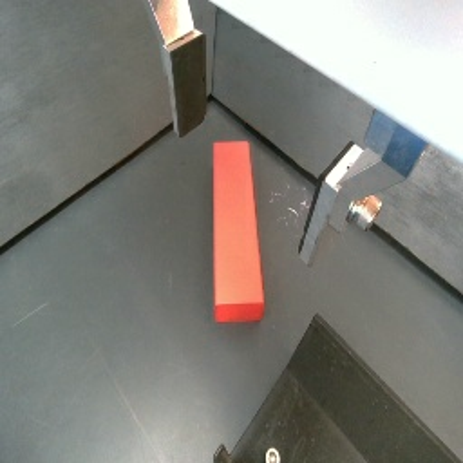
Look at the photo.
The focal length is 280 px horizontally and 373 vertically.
<question>Is the block's width under 9 centimetres? (Y/N)</question>
<answer>Y.</answer>
